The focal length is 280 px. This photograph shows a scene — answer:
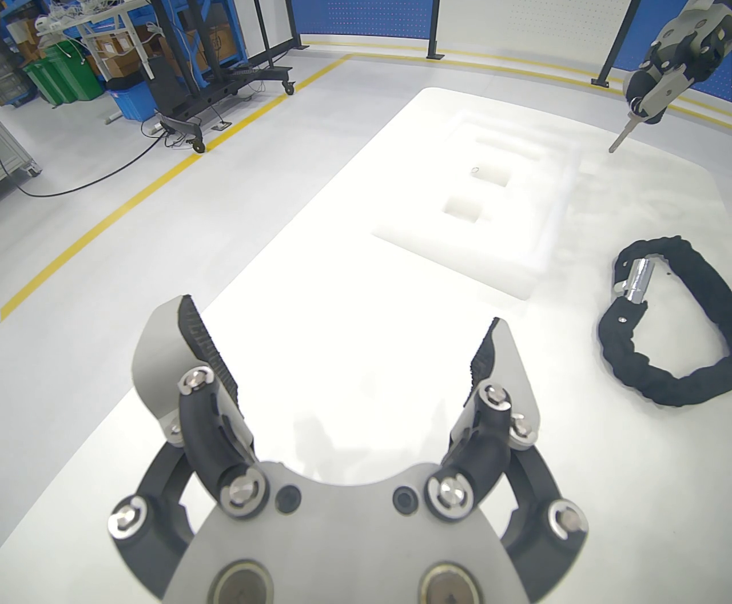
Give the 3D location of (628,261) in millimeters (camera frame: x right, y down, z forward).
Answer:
(322, -52, 297)

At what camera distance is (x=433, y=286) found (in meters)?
0.308

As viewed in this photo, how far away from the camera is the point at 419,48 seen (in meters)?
2.499

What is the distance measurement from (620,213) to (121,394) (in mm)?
1332

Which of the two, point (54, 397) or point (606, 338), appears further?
point (54, 397)

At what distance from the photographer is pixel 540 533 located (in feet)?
0.200

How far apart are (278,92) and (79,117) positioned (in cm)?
210.8

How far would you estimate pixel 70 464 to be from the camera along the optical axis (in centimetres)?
21.4

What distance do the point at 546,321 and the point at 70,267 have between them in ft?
6.031

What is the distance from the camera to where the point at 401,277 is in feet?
1.038

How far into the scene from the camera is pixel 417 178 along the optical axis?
14.26 inches

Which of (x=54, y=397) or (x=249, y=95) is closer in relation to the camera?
(x=54, y=397)

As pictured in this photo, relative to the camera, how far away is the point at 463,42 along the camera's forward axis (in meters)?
2.328

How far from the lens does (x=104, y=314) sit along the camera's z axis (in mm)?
1067

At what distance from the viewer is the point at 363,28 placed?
2.558 m

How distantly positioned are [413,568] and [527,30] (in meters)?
3.405

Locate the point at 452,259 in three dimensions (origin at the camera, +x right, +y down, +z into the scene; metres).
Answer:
(0.117, -0.054, 0.312)

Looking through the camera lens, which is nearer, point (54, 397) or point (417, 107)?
point (417, 107)

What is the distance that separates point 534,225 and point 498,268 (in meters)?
0.076

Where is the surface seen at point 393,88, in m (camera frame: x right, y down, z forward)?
(0.350, -1.752, 2.128)

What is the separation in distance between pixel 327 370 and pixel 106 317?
1249 mm

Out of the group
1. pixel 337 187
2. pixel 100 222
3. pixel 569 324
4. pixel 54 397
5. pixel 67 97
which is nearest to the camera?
pixel 569 324

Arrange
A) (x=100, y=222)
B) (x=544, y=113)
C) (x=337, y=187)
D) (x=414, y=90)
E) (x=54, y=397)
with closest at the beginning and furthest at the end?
(x=337, y=187), (x=544, y=113), (x=54, y=397), (x=100, y=222), (x=414, y=90)
